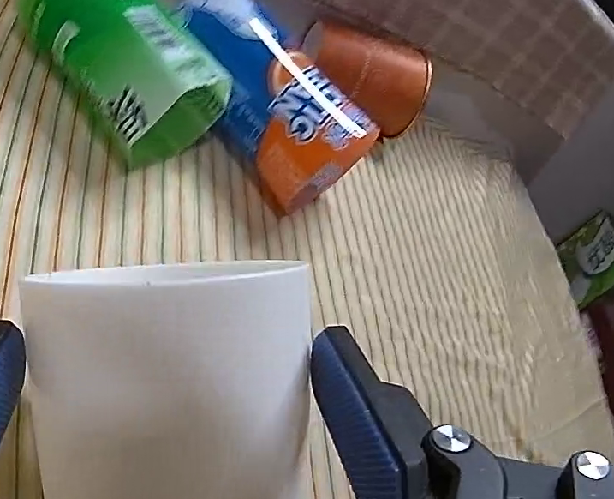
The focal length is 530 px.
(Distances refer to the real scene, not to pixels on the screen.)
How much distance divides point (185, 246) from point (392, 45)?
223mm

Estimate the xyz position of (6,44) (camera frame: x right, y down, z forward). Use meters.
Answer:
(-0.157, -0.111, 0.233)

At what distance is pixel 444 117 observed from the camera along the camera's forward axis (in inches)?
19.16

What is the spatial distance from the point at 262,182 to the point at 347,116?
0.212 feet

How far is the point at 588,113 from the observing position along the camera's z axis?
1.798ft

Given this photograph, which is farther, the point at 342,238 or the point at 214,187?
the point at 342,238

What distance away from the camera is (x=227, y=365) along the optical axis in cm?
10.0

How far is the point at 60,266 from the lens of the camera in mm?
192

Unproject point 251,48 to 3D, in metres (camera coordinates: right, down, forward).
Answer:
(-0.026, -0.102, 0.255)

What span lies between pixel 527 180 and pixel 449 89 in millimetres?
245

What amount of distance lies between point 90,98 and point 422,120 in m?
0.318

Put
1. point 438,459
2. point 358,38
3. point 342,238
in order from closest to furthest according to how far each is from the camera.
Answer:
point 438,459
point 342,238
point 358,38

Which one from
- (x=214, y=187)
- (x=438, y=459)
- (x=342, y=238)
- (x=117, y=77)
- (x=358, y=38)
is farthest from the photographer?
(x=358, y=38)

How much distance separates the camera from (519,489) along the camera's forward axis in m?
0.079

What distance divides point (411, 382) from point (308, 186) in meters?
0.120

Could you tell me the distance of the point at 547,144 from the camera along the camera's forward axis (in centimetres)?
57.9

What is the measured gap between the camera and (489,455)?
81 mm

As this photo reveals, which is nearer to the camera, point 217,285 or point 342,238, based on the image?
point 217,285

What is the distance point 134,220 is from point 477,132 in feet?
1.330

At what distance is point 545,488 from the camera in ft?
0.260

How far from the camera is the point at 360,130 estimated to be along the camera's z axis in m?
0.257

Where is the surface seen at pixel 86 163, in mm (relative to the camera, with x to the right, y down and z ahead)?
(-102, -40, 227)

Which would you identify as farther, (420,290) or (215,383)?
(420,290)
